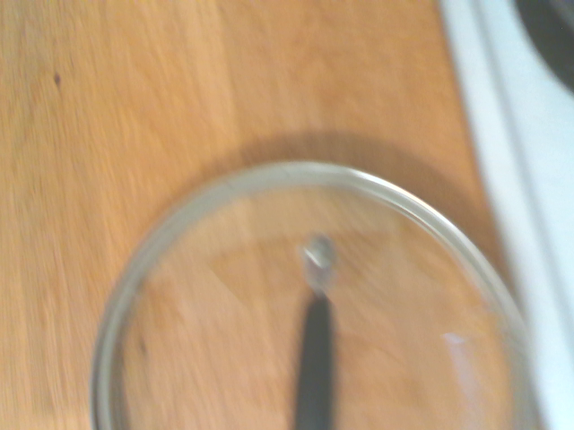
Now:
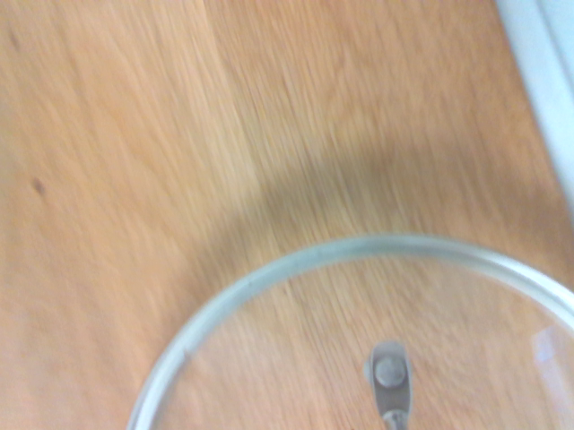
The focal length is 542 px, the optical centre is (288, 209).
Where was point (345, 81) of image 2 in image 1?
[311, 33]
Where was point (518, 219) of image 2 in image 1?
[428, 157]
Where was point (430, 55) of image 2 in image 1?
[379, 24]
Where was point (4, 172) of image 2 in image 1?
[30, 63]
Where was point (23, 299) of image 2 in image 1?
[28, 165]
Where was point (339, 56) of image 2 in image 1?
[309, 14]
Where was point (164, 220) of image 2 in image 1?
[152, 119]
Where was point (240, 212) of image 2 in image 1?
[213, 122]
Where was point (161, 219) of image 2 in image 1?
[150, 118]
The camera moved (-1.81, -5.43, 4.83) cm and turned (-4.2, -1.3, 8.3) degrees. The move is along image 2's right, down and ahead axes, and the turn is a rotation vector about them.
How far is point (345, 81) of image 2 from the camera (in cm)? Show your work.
Match in image 1: (311, 33)
Lens distortion: small
Corrected for the turn = (311, 33) rotated by (4.2, 1.3, -8.3) degrees = (295, -15)
Disparity in y = -15 - 81 = -96 px
Pixels from centre = -15 - 209 = -224 px
Depth = (focal length × move down - pixels from centre × move ahead) / disparity = (542 × (-5.43) - (-224) × 4.83) / (-96) = (-2943.06 - (-1081.92)) / (-96) = -1861.14 / (-96) = 19.4 cm
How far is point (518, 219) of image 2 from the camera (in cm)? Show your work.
Match in image 1: (428, 157)
Lens distortion: small
Corrected for the turn = (428, 157) rotated by (4.2, 1.3, -8.3) degrees = (431, 95)
Disparity in y = 95 - 219 = -124 px
Pixels from centre = 95 - 209 = -114 px
Depth = (focal length × move down - pixels from centre × move ahead) / disparity = (542 × (-5.43) - (-114) × 4.83) / (-124) = (-2943.06 - (-550.62)) / (-124) = -2392.44 / (-124) = 19.3 cm
